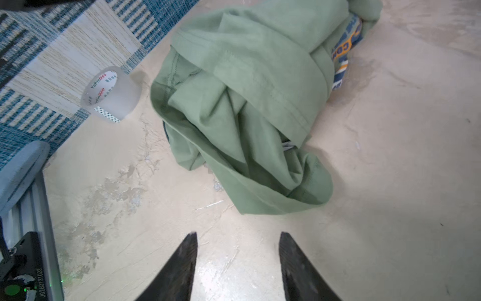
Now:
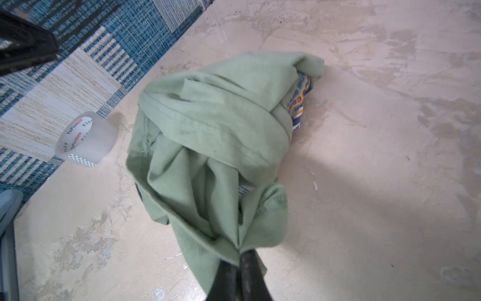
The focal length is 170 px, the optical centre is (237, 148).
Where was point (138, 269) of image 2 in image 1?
[168, 216]
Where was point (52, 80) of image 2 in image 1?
[74, 32]
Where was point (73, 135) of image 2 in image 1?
[97, 90]
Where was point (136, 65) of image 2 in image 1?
[157, 23]
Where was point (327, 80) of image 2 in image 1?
[376, 38]
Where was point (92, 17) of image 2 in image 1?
out of view
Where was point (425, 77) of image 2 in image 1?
out of view
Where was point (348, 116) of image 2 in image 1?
[399, 76]
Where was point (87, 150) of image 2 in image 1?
[113, 104]
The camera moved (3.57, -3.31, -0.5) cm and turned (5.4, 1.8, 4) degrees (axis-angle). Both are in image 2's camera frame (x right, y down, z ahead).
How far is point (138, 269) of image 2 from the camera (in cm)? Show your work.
In image 1: (168, 216)
Lens distortion: small, but non-square pixels can throw off triangulation
Estimated depth ~ 21.5 cm
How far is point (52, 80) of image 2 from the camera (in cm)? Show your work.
In image 1: (74, 32)
Lens distortion: small, but non-square pixels can throw off triangulation
Estimated depth ~ 37.4 cm
